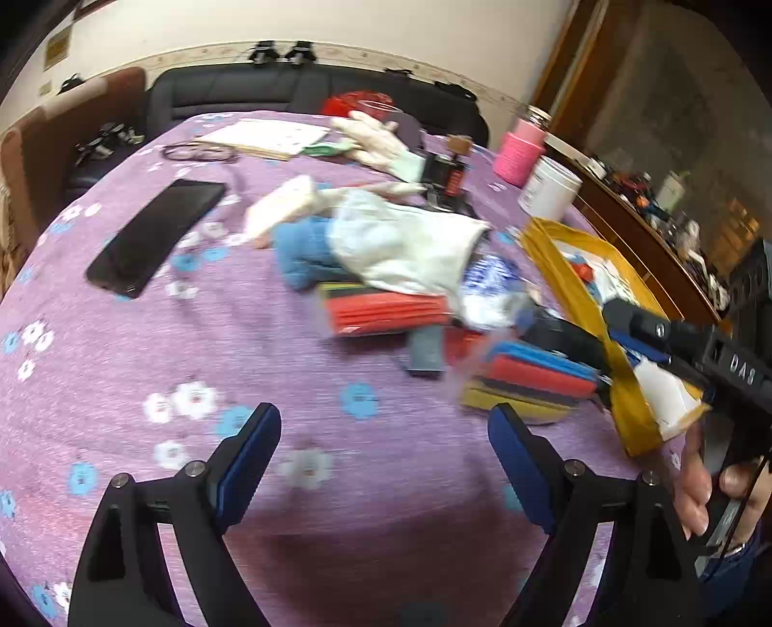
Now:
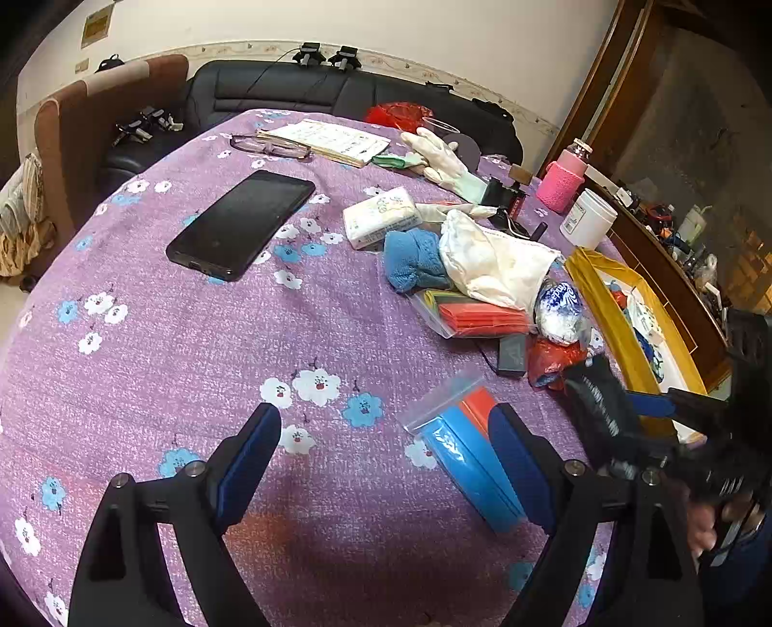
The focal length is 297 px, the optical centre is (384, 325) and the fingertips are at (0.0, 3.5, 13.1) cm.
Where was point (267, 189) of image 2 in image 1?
[178, 198]
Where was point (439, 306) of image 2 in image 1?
[332, 301]
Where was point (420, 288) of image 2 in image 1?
[318, 282]
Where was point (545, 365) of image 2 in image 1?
[472, 359]
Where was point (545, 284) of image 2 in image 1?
[472, 262]
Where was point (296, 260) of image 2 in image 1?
[194, 268]
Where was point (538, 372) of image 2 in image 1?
[466, 368]
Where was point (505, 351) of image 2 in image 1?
[415, 347]
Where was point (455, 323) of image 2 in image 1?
[339, 320]
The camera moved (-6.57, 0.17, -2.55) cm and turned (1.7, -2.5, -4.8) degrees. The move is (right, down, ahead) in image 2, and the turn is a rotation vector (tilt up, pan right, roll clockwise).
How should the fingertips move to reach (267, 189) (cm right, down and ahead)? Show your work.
Same point in image 1: (178, 198)
Lens distortion: too large to triangulate
Depth ≈ 27.0 cm
Right of the camera ≈ -12.3 cm
Down from the camera ≈ -14.2 cm
Offset = (right, down, depth) - fingertips = (-12.3, -14.2, 27.0) - (0.0, 3.5, 13.1) = (-12.3, -17.7, 13.9) cm
Would closing now pinch that exact spot? no
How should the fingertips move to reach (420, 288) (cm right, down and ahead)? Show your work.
Same point in image 1: (318, 282)
Lens distortion: small
Corrected for the turn = (318, 282) rotated by (-1.7, 2.5, 4.8) degrees = (335, 287)
Shift in x = 335 - 420 = -85 px
Pixels from centre = 335 - 384 = -49 px
Depth = (focal length × move right - pixels from centre × move ahead) / shift = (297 × (-6.57) - (-49) × (-2.55)) / (-85) = (-1951.29 - 124.95) / (-85) = -2076.24 / (-85) = 24.4 cm
Right of the camera = (x - centre x) × depth / focal length = (420 - 384) × 24.4 / 297 = 3.0 cm
Down from the camera = (y - centre y) × depth / focal length = (288 - 325) × 24.4 / 297 = -3.0 cm
Offset = (right, down, depth) - fingertips = (3.0, -3.0, 24.4) - (0.0, 3.5, 13.1) = (3.0, -6.5, 11.3) cm
Would closing now pinch that exact spot? no
